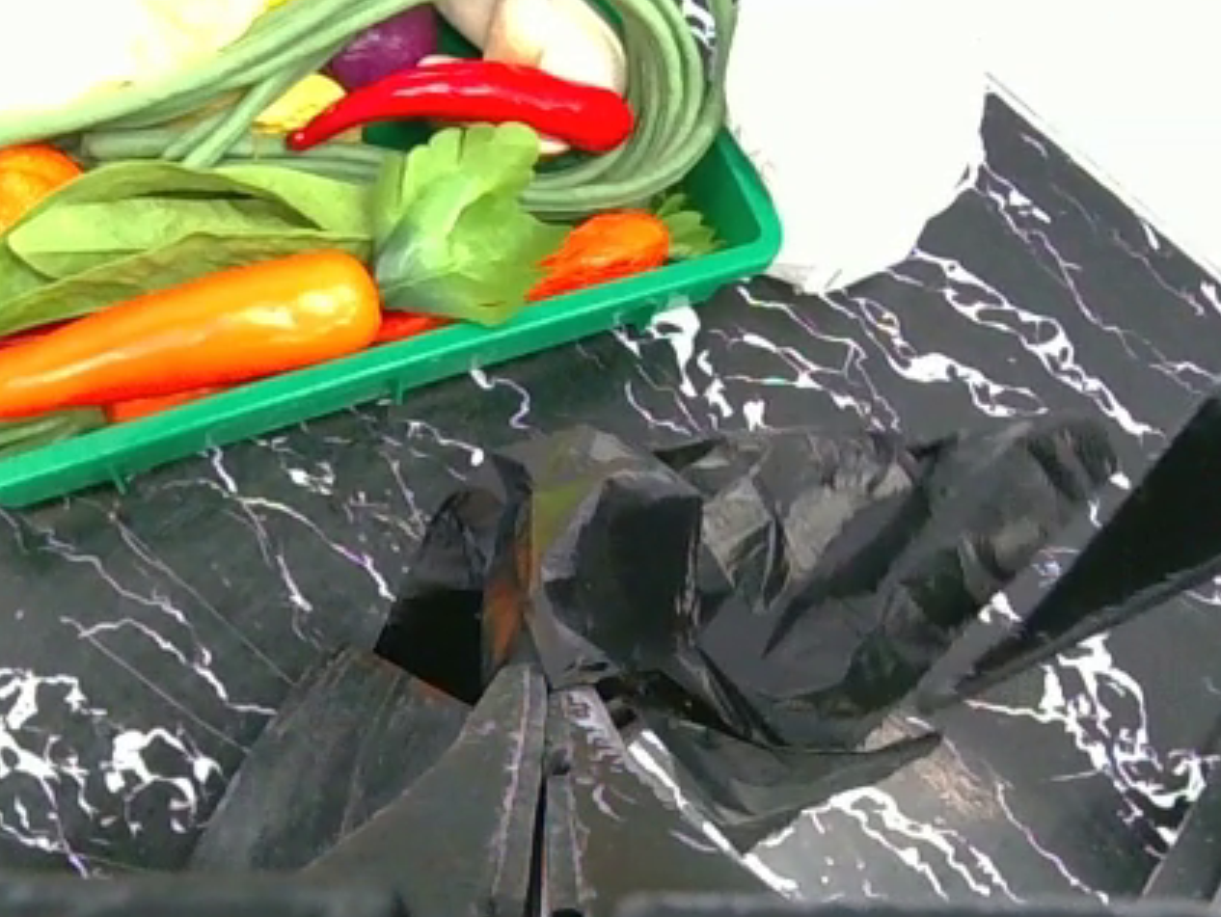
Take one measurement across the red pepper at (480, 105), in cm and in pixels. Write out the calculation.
Real span ~ 13.9 cm
Edge pixels: (334, 104), (629, 107)
Span in the image = sqrt((629 - 334)**2 + (107 - 104)**2) = 295 px
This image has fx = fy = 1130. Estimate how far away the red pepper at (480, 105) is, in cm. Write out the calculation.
Depth = focal length * real span / span in the image = 1130 * 13.9 / 295 = 53.2 cm
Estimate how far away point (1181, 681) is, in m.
0.56
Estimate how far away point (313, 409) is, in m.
0.50
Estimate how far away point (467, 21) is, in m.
0.53
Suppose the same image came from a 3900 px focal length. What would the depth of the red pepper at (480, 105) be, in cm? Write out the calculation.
Depth = focal length * real span / span in the image = 3900 * 13.9 / 295 = 183.8 cm
